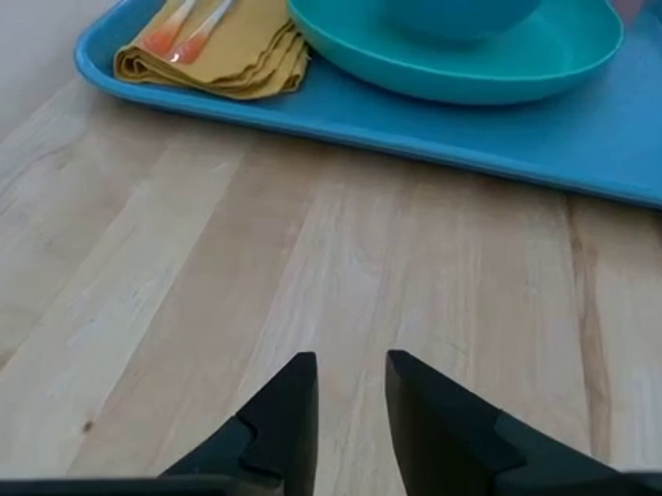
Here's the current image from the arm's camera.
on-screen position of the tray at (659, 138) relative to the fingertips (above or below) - Above.
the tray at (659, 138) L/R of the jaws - Right.
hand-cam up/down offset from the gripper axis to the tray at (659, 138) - Up: 33 millimetres.
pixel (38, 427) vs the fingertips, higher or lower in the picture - Lower.
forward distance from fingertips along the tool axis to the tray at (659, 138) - 244 millimetres.
